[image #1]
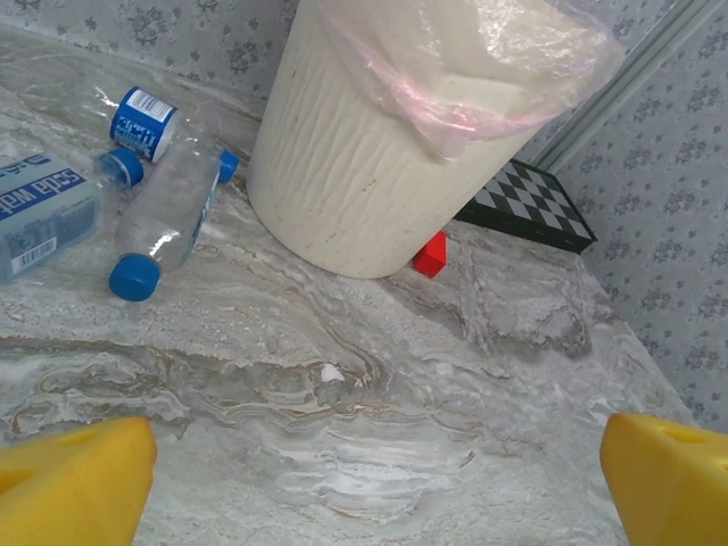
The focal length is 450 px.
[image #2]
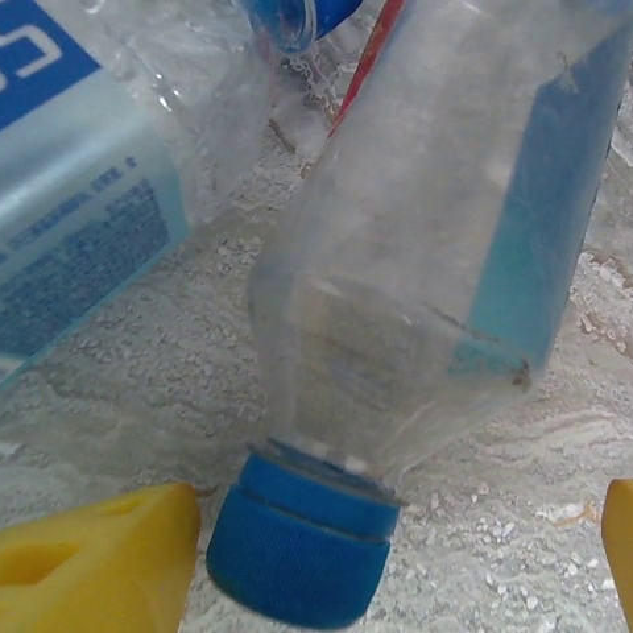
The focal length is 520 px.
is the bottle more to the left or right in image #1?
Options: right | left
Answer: left
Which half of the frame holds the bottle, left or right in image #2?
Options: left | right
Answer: right
